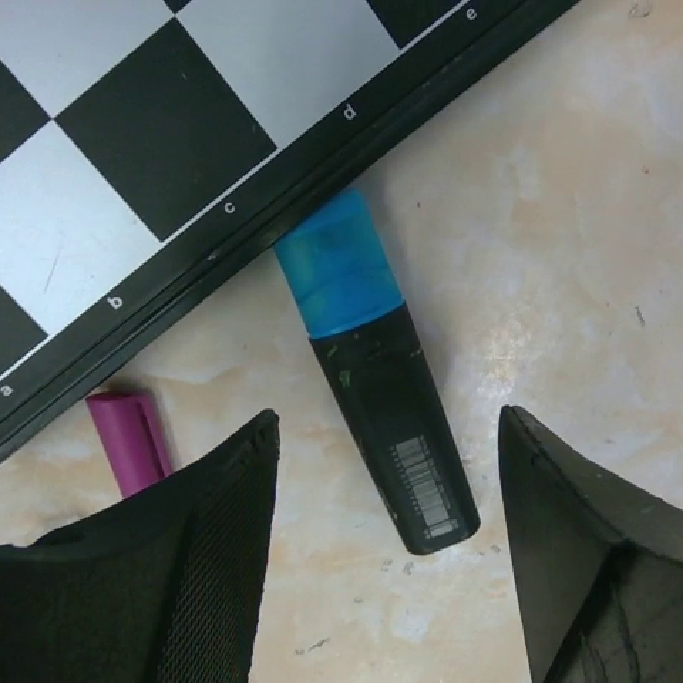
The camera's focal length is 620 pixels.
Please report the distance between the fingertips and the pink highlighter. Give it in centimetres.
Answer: 7.4cm
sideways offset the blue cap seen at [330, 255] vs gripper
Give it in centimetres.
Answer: 1.5cm left
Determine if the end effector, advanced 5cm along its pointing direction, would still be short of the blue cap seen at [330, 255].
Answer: no
